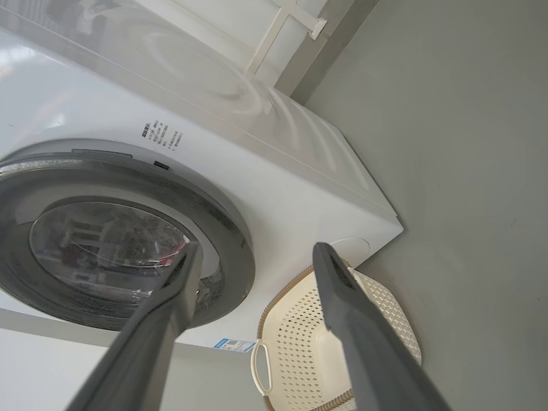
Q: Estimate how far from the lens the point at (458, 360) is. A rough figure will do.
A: ~43 centimetres
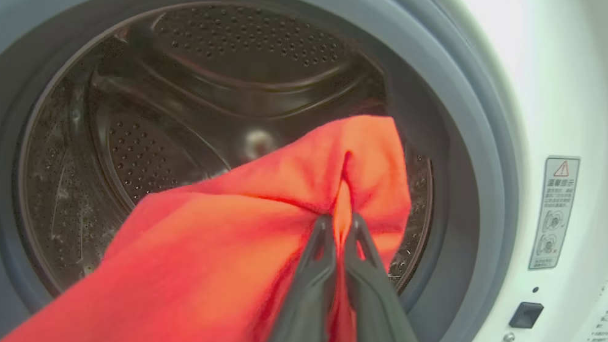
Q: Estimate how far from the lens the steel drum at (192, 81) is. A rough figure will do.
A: ~47 centimetres
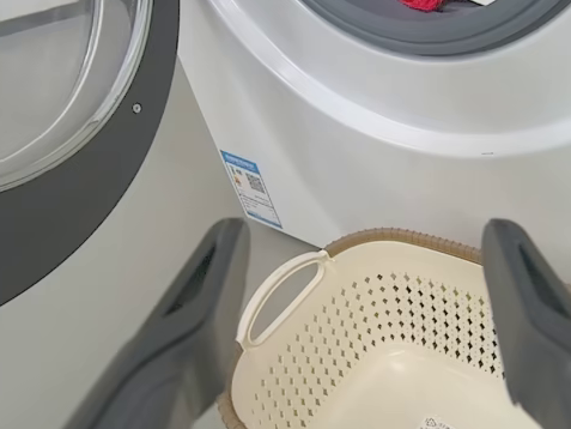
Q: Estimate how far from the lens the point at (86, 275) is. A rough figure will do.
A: ~87 centimetres
